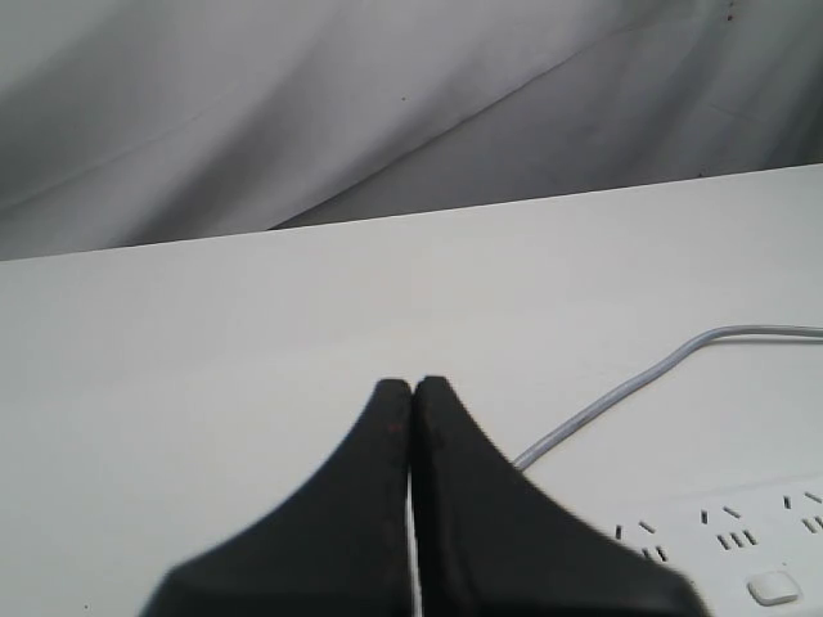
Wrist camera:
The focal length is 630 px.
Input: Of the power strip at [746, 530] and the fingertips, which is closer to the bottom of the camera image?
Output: the power strip at [746, 530]
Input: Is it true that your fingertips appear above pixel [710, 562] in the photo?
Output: yes
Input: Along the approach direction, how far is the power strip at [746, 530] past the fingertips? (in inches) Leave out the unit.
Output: 4.8
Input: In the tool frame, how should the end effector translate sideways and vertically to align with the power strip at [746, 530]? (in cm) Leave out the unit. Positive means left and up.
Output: -14.5, -12.8
